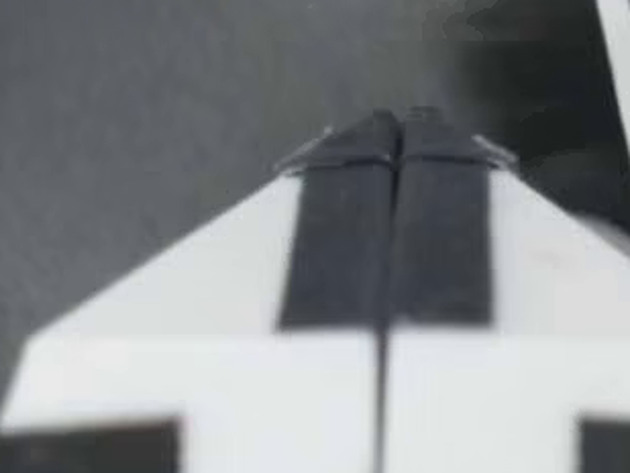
camera-to-point (x=135, y=129) distance (meters): 0.431
point (x=261, y=11) distance from point (x=243, y=13) (meters): 0.007
measured depth of point (x=243, y=13) (meters): 0.438
camera-to-point (x=529, y=45) distance (meters): 0.393
point (x=109, y=17) depth estimate (meters): 0.458
